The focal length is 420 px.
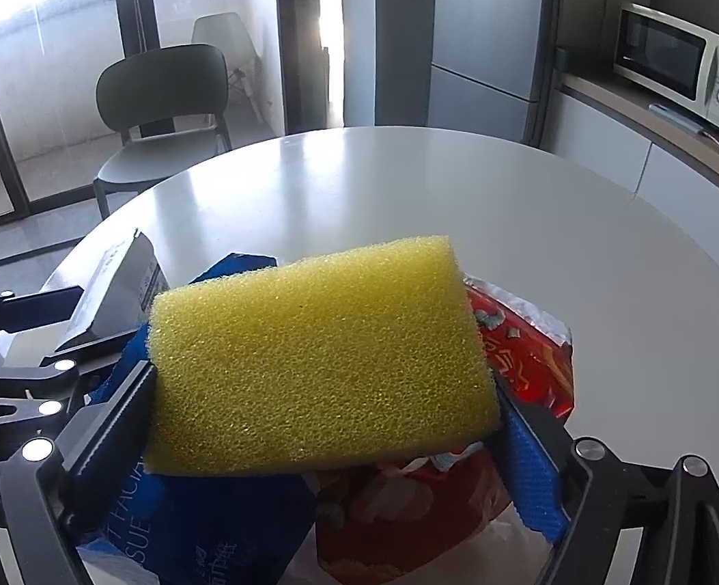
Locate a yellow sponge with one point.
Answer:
[317, 357]

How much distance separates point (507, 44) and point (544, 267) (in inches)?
41.66

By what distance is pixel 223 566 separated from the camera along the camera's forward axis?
10.4cm

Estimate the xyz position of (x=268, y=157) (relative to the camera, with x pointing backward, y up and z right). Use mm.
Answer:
(-545, 184, -123)

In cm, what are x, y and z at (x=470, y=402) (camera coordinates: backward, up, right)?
(-9.8, -2.7, 2.7)

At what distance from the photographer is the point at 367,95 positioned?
67.46 inches

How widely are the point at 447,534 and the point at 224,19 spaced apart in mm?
2516

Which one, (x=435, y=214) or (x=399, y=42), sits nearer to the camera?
(x=435, y=214)

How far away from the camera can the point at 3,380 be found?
0.323ft

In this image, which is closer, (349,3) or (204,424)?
(204,424)

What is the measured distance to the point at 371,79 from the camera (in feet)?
5.335

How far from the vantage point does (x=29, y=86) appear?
1.431m

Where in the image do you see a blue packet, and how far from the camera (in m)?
(194, 520), 0.102 m

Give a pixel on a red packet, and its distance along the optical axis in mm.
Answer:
(524, 363), 137 mm

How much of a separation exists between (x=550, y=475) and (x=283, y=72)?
215.3cm

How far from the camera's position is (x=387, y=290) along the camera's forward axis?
4.42 inches

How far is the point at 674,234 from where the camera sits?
43.8 centimetres

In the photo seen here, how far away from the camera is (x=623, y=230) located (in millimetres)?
439

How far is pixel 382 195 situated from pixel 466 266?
147 millimetres

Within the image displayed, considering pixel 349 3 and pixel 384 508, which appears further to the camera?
pixel 349 3
